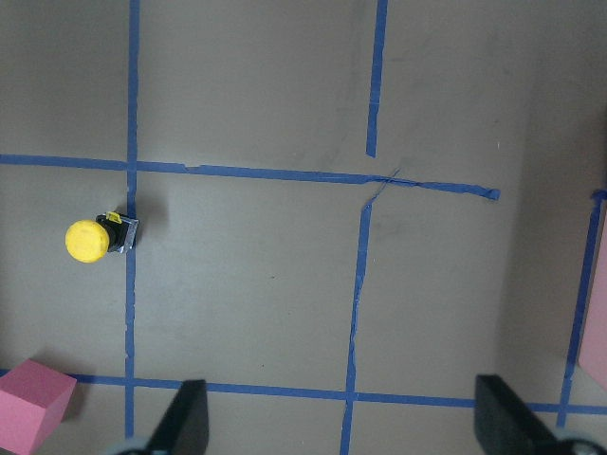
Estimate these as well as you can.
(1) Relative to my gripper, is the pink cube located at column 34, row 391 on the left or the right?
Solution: left
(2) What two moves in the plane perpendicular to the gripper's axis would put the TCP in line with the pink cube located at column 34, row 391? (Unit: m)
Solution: left by 0.288m and down by 0.135m
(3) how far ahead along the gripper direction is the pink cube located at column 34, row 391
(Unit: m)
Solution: about 0.267m
